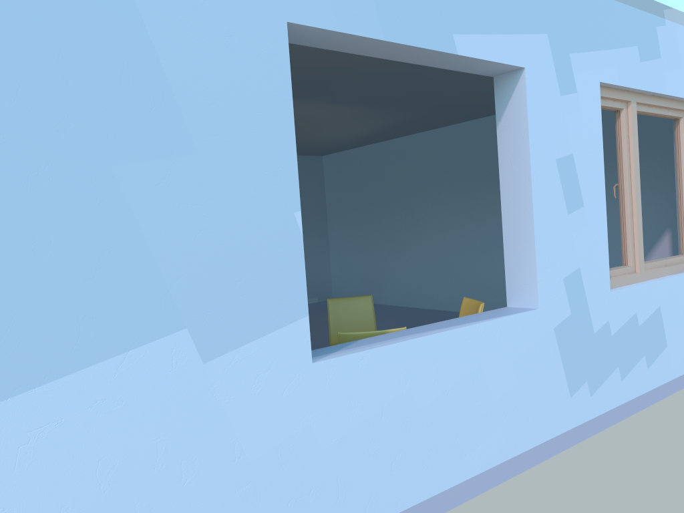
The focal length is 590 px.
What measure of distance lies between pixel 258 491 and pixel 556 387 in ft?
6.11

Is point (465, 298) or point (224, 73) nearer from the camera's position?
point (224, 73)

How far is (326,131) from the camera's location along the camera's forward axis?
772 cm

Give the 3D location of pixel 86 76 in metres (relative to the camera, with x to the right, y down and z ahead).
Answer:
(-0.75, -0.53, 1.73)

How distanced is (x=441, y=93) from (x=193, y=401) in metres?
4.77

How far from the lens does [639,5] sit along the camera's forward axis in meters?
3.87

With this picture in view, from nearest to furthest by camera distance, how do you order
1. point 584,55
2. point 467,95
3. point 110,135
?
1. point 110,135
2. point 584,55
3. point 467,95

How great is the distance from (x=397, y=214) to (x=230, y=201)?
6.85 m

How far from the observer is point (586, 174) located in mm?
3441

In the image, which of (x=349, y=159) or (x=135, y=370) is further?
(x=349, y=159)

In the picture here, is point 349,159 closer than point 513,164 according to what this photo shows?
No

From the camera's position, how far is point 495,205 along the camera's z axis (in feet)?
24.0

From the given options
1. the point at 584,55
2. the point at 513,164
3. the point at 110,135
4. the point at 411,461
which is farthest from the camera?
the point at 584,55

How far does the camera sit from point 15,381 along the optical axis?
63.4 inches

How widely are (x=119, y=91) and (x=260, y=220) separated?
0.61 metres

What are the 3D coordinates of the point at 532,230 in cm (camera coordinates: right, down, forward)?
(101, -14, 312)

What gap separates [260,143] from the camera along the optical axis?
209 cm

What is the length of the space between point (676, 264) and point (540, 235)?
5.95 feet

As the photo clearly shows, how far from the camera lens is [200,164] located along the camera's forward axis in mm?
1949

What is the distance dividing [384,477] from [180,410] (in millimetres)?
976

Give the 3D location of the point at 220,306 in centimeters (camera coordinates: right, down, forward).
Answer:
(-41, 17, 199)

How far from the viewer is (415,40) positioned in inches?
102

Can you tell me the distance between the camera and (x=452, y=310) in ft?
26.3
